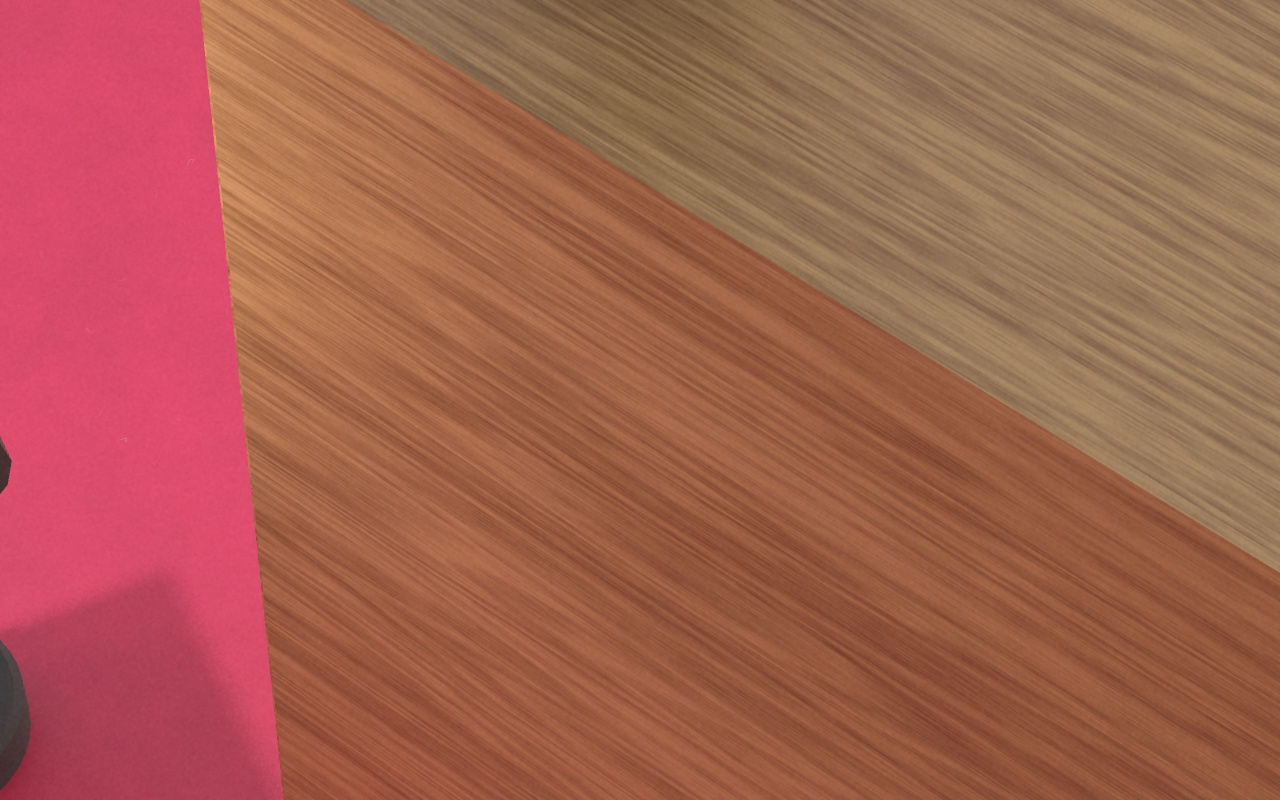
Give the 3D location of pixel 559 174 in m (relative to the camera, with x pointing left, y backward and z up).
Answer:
(0.023, -0.934, 0.064)

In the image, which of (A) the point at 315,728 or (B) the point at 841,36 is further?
(A) the point at 315,728

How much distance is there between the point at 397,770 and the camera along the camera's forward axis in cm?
132.9

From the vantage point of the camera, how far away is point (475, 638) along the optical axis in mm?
1192

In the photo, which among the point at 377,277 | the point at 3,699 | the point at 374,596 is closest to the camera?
the point at 377,277

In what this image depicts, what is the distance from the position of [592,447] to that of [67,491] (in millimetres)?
592

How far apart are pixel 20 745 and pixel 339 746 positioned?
19.8 centimetres

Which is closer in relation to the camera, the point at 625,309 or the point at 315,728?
the point at 625,309

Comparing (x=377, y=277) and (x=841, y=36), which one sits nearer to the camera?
(x=841, y=36)

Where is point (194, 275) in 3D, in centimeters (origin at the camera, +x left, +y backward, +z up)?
(22.1, -164.0, 6.2)

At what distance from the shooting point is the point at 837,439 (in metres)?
0.940

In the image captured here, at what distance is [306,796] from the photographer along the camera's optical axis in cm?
141.6

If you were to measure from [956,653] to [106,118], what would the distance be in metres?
0.829

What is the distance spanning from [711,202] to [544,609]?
0.883 ft

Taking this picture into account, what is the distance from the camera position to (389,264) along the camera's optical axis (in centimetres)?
103.5

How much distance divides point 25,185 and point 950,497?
0.853m

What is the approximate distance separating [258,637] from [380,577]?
335 mm

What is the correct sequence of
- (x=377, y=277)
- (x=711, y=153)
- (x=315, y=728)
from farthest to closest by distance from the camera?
(x=315, y=728), (x=377, y=277), (x=711, y=153)

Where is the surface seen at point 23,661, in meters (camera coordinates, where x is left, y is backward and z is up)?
(0.283, -1.517, -0.120)

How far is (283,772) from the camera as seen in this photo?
1.413 meters

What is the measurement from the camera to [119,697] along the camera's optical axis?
1.509m

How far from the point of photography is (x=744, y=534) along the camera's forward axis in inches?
39.86

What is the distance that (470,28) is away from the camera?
3.075ft
